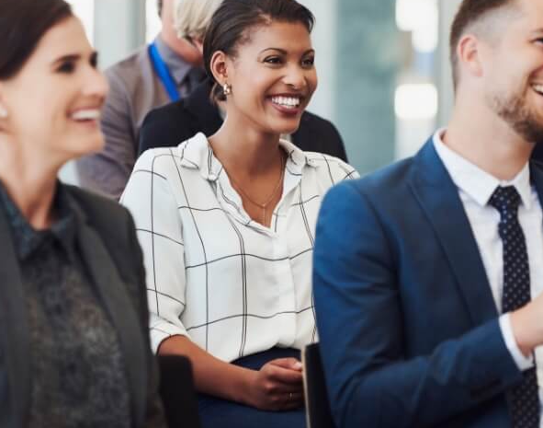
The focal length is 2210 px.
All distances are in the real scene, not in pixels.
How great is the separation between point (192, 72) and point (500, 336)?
4054mm

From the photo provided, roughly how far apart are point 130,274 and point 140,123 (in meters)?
3.51

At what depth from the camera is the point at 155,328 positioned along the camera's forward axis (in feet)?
16.1

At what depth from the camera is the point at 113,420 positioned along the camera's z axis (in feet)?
11.7

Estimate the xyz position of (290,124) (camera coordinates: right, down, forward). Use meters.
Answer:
(0.05, -0.22, 5.48)

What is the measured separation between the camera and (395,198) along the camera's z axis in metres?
4.01

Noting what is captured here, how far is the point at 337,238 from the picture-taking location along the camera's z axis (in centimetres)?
397

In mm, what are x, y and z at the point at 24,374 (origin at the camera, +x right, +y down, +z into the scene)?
(-374, 242, 3360)

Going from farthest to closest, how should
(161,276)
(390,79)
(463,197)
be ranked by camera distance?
(390,79) → (161,276) → (463,197)

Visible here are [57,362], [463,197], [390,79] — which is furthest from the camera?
[390,79]

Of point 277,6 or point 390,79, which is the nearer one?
point 277,6

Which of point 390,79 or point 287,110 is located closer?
point 287,110

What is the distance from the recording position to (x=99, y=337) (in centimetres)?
357

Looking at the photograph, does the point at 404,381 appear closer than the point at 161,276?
Yes

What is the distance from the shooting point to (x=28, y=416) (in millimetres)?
3385

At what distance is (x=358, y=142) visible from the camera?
9.93 meters

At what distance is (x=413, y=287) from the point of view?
3.90 metres

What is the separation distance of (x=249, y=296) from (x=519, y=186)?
117 cm

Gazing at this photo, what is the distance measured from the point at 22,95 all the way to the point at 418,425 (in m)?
0.88

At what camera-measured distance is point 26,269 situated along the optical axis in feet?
11.6

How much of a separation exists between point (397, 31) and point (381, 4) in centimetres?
14

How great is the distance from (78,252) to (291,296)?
1.64 m

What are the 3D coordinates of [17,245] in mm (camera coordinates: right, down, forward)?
(-401, 49, 3512)
